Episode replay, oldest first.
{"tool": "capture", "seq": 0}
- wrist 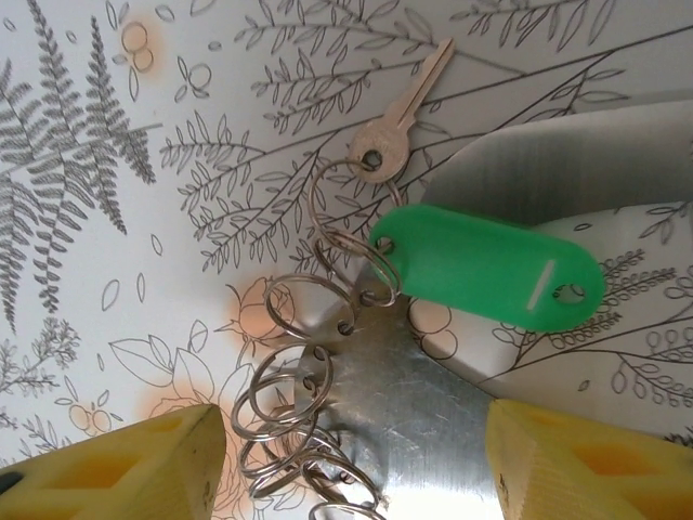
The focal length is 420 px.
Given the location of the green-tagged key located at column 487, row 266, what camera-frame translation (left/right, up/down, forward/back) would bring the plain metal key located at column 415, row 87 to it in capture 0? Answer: 0.014 m to the right, 0.040 m down and 0.008 m back
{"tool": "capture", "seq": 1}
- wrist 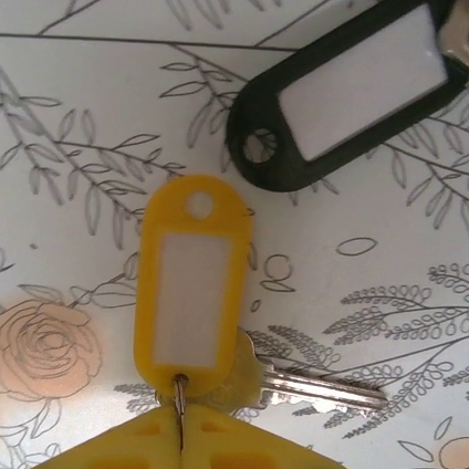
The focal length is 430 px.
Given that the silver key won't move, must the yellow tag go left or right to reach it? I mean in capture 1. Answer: right
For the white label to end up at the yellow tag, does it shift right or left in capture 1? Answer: left
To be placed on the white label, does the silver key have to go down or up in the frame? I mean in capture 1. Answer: up
